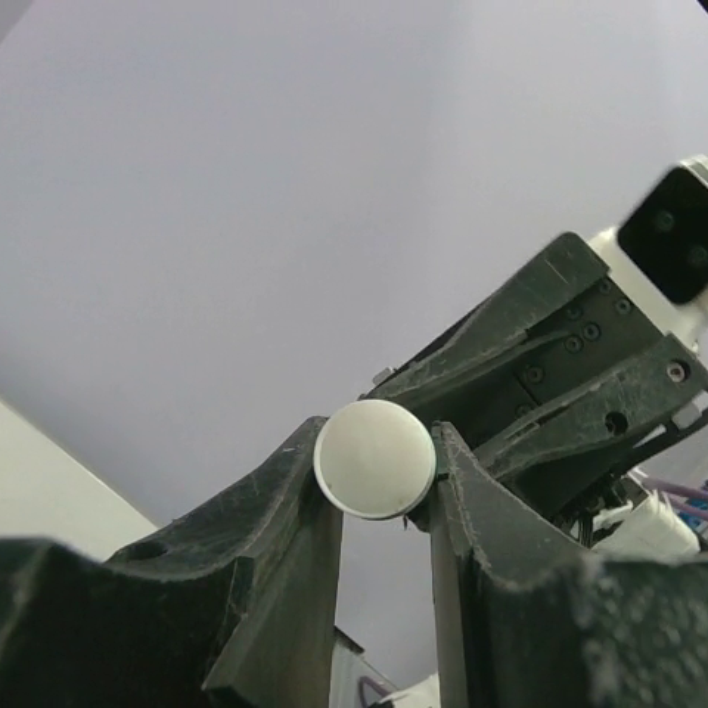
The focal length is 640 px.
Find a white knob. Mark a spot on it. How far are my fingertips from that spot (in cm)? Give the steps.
Where the fingertips would meet: at (383, 434), depth: about 14.9 cm
White knob: at (375, 446), depth: about 11.1 cm
Ahead = object depth - fingertip depth = 11.1 - 14.9 = -3.8 cm
Right of the fingertips: about 0.0 cm
Down from the fingertips: about -0.2 cm
Distance = sqrt(ahead^2 + right^2 + down^2) = sqrt((-3.8)^2 + 0.0^2 + (-0.2)^2) = 3.8 cm
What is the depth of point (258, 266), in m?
0.788
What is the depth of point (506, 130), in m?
0.774
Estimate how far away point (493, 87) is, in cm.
76.4
